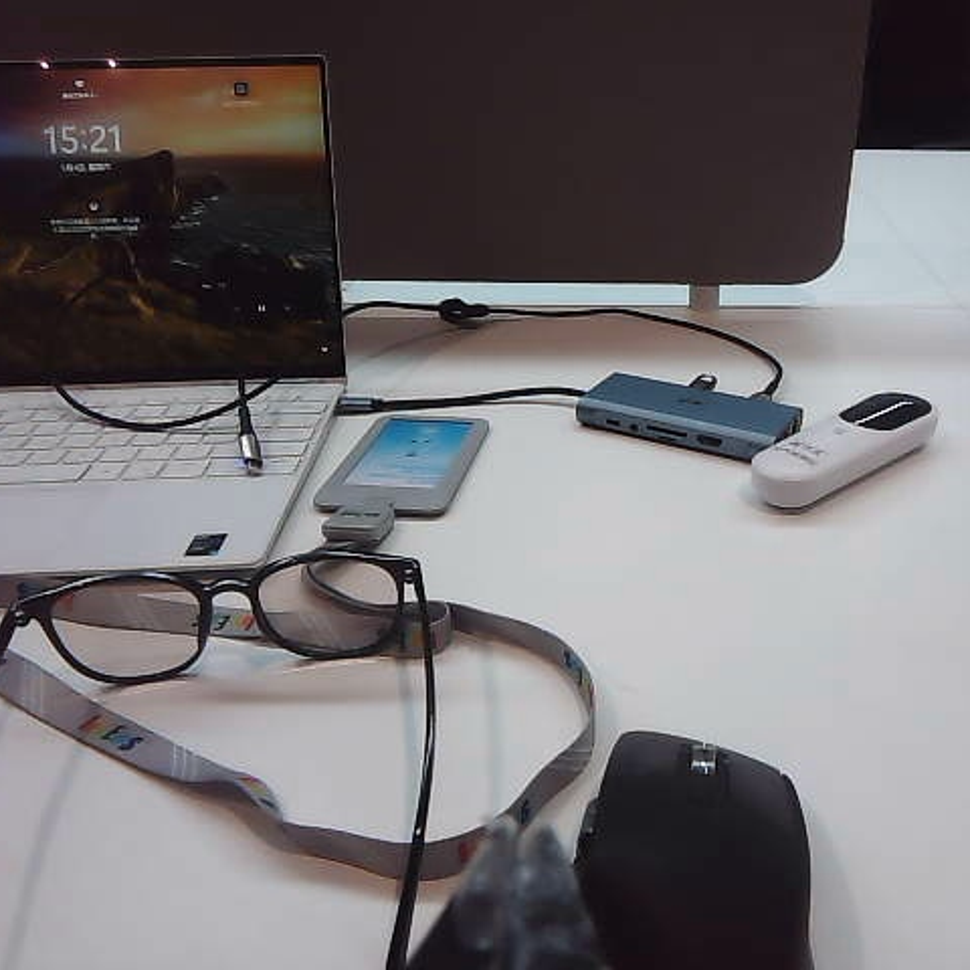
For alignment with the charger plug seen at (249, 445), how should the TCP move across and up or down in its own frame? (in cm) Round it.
Aligning the claw with the charger plug seen at (249, 445) in the end effector's frame takes 19 centimetres to the left and 16 centimetres down.
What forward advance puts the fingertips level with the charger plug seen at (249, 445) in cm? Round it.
In the gripper's forward direction, the gap from the tips to the charger plug seen at (249, 445) measures 36 centimetres.
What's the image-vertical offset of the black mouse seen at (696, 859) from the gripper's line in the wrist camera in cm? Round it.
Looking through the wrist camera, the vertical separation between the gripper's forward line and the black mouse seen at (696, 859) is 11 centimetres down.
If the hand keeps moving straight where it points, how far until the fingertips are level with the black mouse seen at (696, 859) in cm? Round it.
Counting only the direction the gripper points, the black mouse seen at (696, 859) is ahead of the jaw tips by 8 centimetres.
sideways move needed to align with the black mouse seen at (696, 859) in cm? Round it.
The lateral offset of the black mouse seen at (696, 859) from the gripper fingertips is 3 centimetres to the right.
